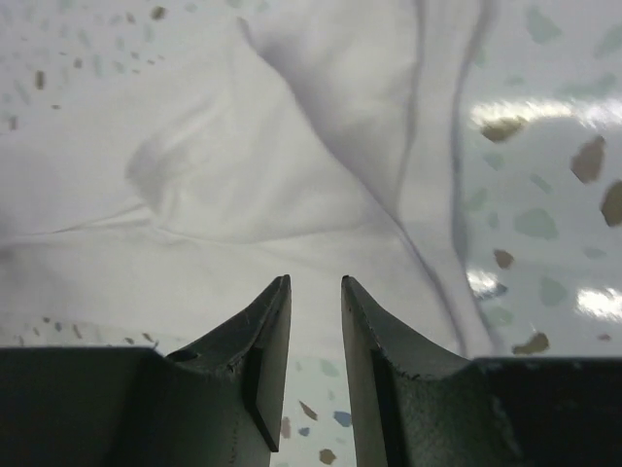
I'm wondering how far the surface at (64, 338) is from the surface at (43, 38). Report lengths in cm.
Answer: Just about 32.4 centimetres.
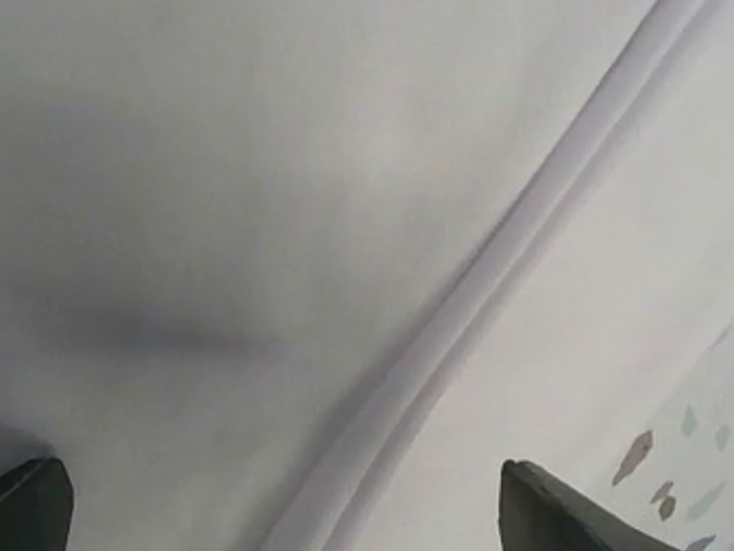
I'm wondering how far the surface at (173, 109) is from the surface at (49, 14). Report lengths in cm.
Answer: Just about 2.3 centimetres.
